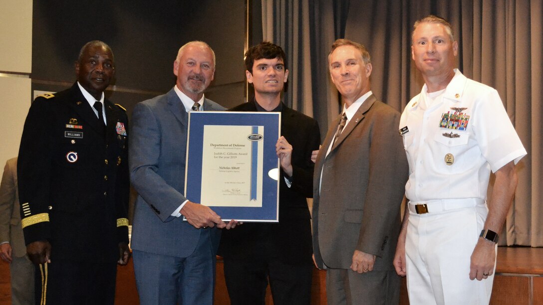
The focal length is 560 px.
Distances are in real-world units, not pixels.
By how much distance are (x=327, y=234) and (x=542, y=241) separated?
2.27 meters

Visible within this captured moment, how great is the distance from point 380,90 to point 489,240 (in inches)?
108

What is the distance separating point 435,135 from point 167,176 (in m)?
1.32

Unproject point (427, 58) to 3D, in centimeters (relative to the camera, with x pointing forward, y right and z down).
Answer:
(251, 70, -42)

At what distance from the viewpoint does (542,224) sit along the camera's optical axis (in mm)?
4117

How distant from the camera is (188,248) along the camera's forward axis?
9.16 ft

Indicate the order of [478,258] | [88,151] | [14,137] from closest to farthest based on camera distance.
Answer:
[478,258]
[88,151]
[14,137]

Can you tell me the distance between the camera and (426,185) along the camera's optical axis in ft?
7.98

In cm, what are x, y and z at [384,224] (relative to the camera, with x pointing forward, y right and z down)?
(252, 51, 32)

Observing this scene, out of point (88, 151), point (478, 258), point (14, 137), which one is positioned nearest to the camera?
point (478, 258)

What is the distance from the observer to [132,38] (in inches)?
206

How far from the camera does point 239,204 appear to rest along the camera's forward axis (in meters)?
2.80

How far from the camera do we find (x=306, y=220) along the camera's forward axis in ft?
9.60

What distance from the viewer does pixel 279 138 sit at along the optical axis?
111 inches

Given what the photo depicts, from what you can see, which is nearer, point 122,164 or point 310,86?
point 122,164

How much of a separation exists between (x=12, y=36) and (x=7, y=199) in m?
1.35

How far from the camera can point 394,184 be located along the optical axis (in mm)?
2564

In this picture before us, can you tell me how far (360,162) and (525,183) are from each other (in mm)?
2113

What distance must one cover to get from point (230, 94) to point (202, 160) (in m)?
2.55

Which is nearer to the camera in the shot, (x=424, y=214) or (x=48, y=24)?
(x=424, y=214)

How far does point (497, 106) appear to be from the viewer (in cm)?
234

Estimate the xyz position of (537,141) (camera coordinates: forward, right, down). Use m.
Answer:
(4.08, 1.93, -0.08)

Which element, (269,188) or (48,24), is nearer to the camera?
(269,188)
